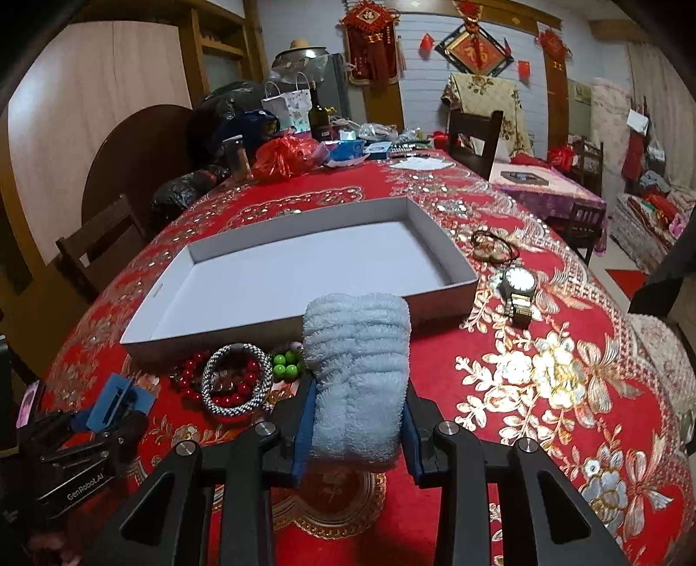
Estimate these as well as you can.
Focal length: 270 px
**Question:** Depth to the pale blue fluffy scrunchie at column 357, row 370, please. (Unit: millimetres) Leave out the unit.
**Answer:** 104

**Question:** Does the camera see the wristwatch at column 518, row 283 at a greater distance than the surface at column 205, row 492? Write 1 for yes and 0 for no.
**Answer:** 1

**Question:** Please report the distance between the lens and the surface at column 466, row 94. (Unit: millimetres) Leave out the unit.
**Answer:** 1805

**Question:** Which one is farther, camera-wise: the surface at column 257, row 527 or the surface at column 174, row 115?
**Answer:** surface at column 174, row 115

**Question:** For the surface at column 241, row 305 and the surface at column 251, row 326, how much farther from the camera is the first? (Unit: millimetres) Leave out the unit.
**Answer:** 77

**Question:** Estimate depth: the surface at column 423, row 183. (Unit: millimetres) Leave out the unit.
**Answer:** 501

